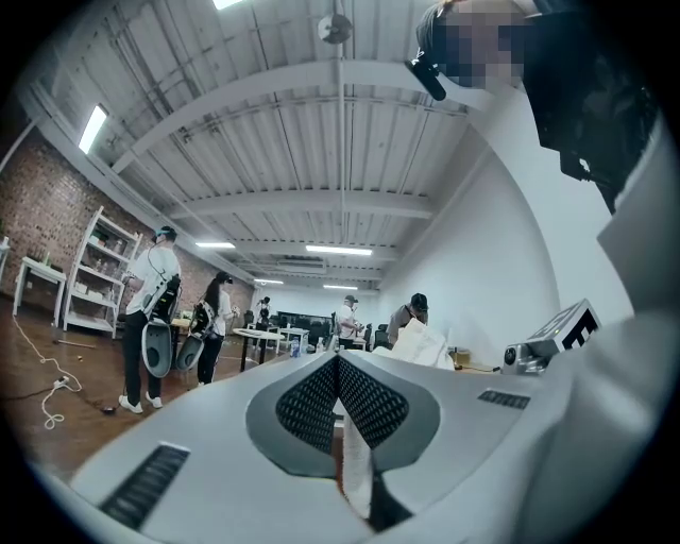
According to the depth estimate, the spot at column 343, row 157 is 1.4 metres from the camera.
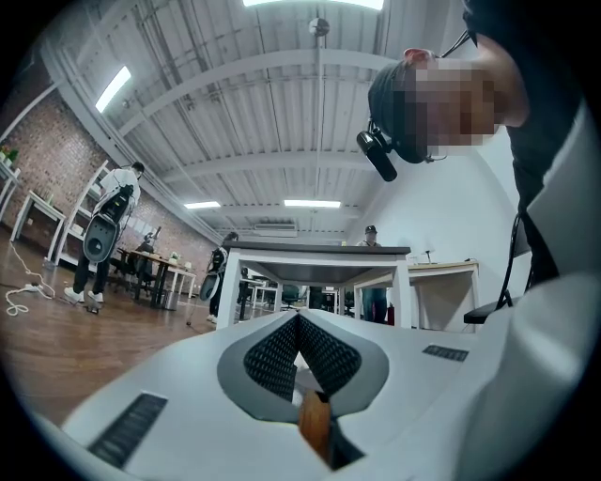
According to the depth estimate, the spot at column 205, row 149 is 2.3 metres from the camera.
